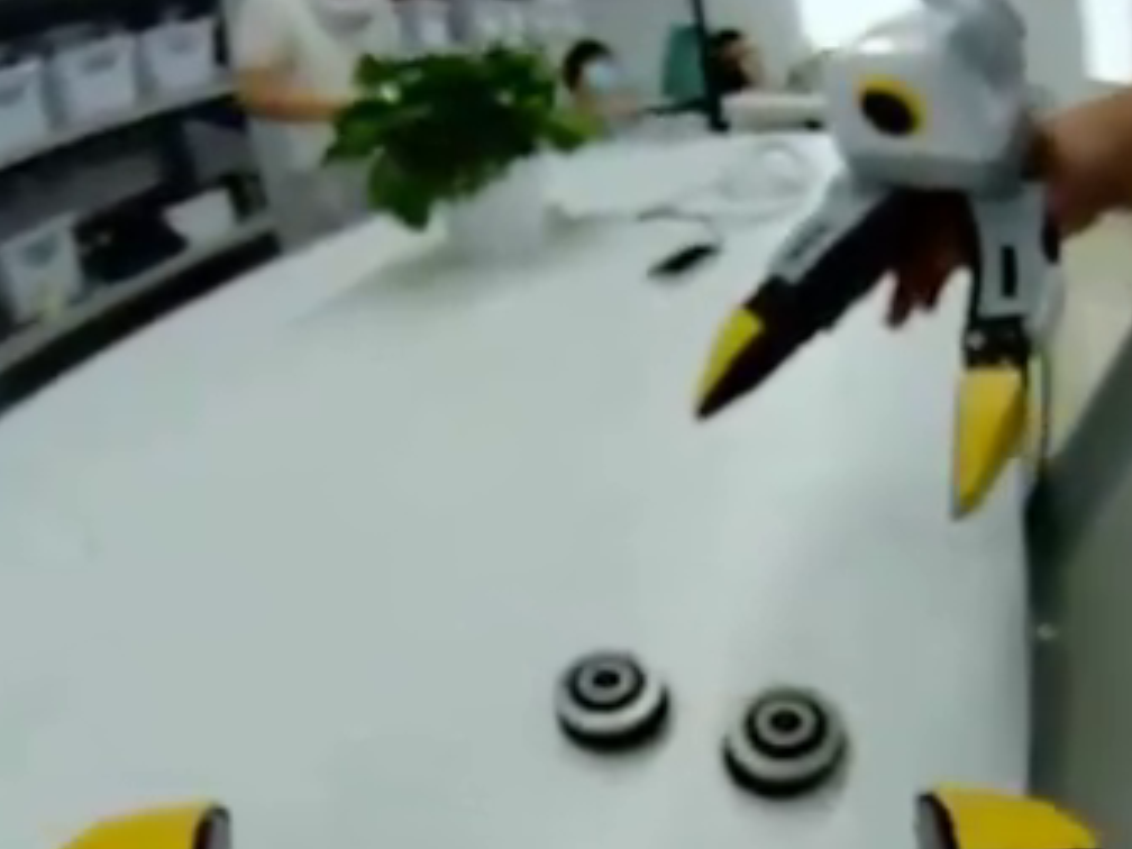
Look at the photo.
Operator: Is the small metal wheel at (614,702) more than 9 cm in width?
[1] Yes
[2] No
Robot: 2
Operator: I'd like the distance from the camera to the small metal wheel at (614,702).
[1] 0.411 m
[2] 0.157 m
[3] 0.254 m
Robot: 3
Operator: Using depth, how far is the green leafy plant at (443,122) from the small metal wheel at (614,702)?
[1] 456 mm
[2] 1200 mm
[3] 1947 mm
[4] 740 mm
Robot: 4
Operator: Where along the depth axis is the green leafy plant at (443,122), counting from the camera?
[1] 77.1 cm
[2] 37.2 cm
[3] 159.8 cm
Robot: 1
